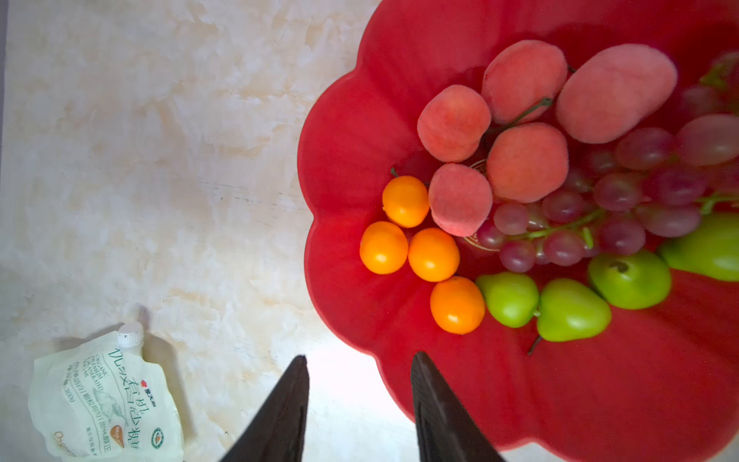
Subtracting the camera distance of the orange at pixel (432, 252) from that of the white pouch, is the result negative or positive?
Answer: Positive.
If this scene were split into depth-ordered layers for compositing, would the layer for the orange at pixel (432, 252) sit above the layer for the white pouch?
Answer: Yes.
In a 1x2 grid whose cells are indexed by increasing x, which cell contains the white pouch, column 0 or column 1?
Answer: Column 0.
If you extend the line from the orange at pixel (432, 252) through the white pouch beyond the white pouch, does it keep heading left or right horizontally?
Answer: Left.
After mirroring the image top-to-bottom, which would appear higher, the white pouch or the orange at pixel (432, 252)?
Answer: The white pouch.
